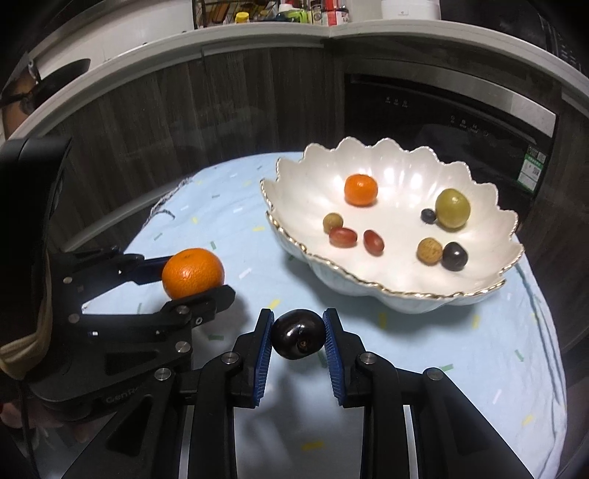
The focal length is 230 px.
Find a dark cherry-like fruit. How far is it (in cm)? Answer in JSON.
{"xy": [428, 215], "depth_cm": 24.4}
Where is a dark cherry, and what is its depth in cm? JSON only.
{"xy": [297, 335], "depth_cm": 10.1}
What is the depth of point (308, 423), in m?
0.124
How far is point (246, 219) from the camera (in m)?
0.289
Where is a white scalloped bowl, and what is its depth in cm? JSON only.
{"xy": [307, 188], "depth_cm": 28.6}
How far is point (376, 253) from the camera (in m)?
0.224
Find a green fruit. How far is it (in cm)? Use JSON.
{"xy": [452, 206], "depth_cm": 21.4}
